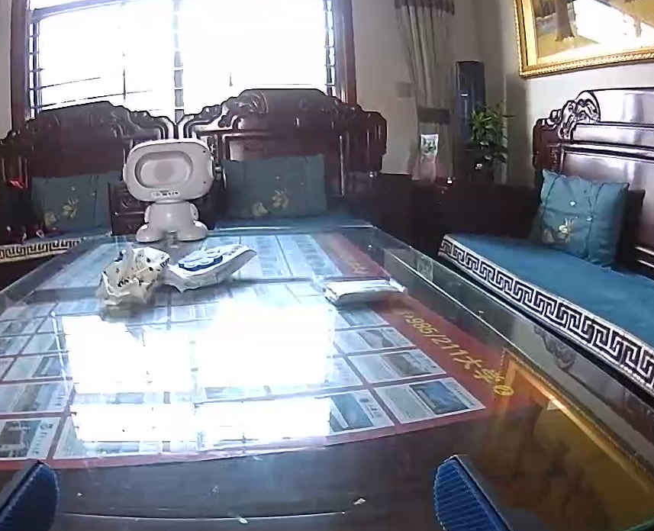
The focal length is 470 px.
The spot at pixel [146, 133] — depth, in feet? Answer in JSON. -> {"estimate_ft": 7.6}
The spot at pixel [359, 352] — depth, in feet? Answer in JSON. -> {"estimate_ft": 1.9}
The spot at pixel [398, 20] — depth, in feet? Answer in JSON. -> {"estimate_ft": 8.2}
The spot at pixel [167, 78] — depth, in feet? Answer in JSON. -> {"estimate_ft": 8.0}
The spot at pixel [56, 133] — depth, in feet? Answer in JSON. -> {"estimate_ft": 7.2}
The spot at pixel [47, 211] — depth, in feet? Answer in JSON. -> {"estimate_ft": 6.9}
